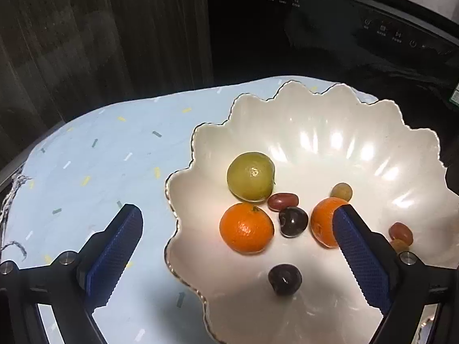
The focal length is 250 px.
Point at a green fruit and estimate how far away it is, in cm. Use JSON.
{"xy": [250, 174], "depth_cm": 21.9}
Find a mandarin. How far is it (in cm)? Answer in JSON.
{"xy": [245, 226], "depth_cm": 18.7}
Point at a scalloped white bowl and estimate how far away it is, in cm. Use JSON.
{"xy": [322, 141], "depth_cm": 27.8}
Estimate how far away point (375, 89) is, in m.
0.394
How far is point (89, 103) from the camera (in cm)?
45.8
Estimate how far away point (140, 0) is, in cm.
43.1
